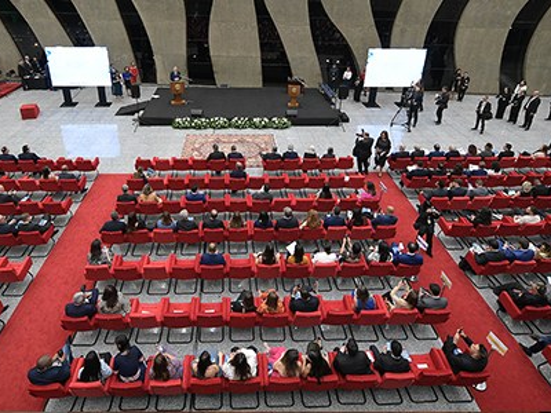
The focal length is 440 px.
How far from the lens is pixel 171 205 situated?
35.4 feet

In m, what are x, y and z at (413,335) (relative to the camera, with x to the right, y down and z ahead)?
(2.54, 2.38, 8.36)

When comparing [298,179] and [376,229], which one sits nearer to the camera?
[376,229]

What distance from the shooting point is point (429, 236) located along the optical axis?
1035cm

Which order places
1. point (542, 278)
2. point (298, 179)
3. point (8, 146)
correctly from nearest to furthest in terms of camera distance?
point (542, 278)
point (298, 179)
point (8, 146)

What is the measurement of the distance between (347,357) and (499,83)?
21591 millimetres

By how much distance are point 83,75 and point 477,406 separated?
18.6 meters

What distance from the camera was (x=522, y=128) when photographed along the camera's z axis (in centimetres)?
1883

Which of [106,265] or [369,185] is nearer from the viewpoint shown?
[106,265]

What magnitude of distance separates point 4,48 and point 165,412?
74.9ft

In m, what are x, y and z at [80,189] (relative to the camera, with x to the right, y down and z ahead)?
(-5.50, -0.49, 12.00)

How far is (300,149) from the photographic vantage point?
53.4 ft

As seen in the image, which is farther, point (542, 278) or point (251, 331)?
point (542, 278)

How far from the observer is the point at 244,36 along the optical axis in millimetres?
21803

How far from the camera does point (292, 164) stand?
13576 millimetres

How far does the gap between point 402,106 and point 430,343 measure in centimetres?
1426

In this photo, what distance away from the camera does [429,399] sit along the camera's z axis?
7.18 m

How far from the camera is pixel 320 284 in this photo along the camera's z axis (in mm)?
9472

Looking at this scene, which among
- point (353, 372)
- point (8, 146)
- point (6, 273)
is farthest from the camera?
point (8, 146)

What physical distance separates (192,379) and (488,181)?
10.5 m

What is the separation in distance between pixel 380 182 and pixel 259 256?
19.9ft

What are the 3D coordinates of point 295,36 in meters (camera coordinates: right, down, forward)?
(0.94, -8.38, 21.80)

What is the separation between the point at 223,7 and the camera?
2101cm
